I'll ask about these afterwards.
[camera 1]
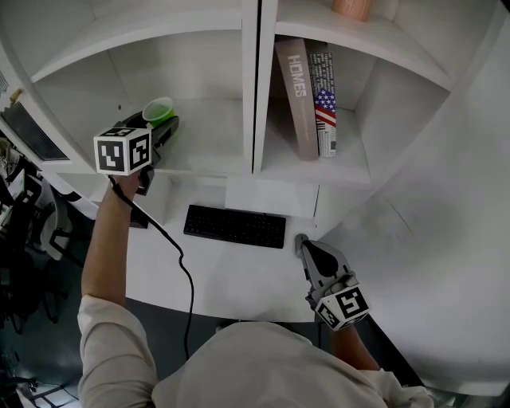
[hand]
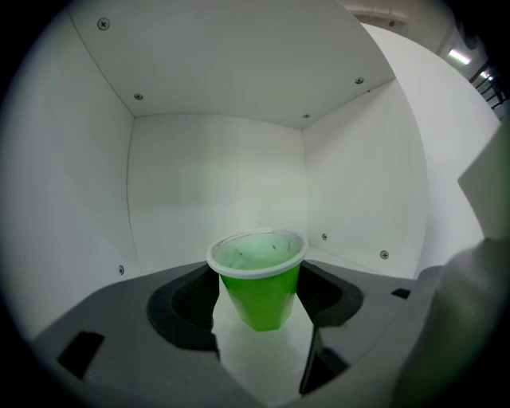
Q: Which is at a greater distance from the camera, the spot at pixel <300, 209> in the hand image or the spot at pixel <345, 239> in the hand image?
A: the spot at pixel <300, 209> in the hand image
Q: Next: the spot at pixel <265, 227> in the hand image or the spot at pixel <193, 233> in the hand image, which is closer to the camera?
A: the spot at pixel <193, 233> in the hand image
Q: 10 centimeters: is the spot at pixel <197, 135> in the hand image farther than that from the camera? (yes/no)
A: yes
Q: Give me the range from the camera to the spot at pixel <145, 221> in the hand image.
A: 16.8 centimeters
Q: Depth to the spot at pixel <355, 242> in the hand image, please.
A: 17.7 centimeters
